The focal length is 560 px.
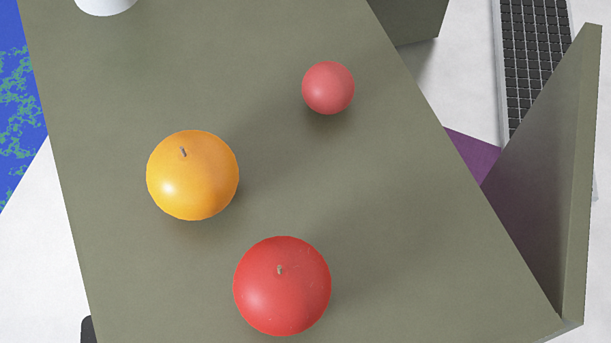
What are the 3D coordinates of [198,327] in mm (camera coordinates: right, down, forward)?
(-69, 101, 361)

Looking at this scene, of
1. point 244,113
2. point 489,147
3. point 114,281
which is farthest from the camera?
point 489,147

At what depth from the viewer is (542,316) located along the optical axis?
0.362 metres

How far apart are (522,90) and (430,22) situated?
0.180m

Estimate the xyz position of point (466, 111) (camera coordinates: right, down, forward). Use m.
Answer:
(0.252, -0.095, 0.878)

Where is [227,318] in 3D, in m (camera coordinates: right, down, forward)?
(-0.051, 0.096, 0.363)

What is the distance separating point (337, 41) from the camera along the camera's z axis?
1.521 ft

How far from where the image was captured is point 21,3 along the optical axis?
0.485m

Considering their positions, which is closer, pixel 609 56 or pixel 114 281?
pixel 114 281

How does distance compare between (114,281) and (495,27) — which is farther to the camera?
(495,27)

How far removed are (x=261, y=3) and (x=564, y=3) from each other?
682 mm

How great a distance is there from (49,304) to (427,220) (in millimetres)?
575

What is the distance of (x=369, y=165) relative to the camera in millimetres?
412

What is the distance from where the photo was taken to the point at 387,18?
86.1 centimetres

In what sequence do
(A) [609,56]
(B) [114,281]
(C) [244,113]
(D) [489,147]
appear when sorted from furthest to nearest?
(A) [609,56], (D) [489,147], (C) [244,113], (B) [114,281]

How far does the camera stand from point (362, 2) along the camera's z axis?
0.482m

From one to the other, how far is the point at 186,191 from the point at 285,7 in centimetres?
20.9

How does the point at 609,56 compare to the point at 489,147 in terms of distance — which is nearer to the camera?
the point at 489,147

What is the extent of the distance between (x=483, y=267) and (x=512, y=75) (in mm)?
590

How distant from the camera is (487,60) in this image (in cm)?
92.2

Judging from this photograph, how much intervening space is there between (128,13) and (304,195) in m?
0.229

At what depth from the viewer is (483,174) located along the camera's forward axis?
825 mm

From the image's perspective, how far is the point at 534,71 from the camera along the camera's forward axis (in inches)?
34.90
